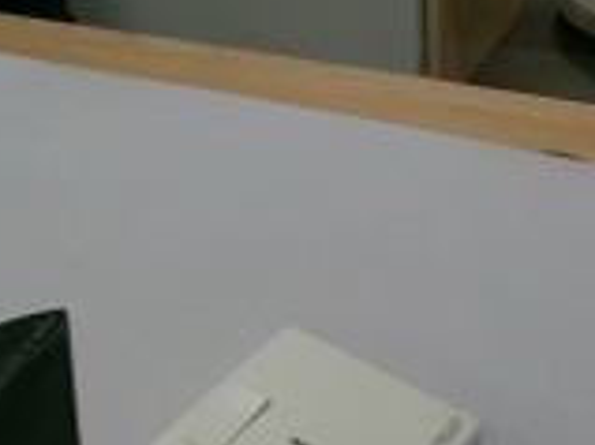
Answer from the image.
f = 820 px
nearer of pixel x=196, y=372 and pixel x=555, y=222 = Pixel x=196, y=372
estimated depth of pixel x=46, y=140 = 0.50 m
distance from pixel x=196, y=372 to pixel x=555, y=222 = 0.18 m
est. distance pixel x=46, y=140 to pixel x=533, y=301 = 0.31 m
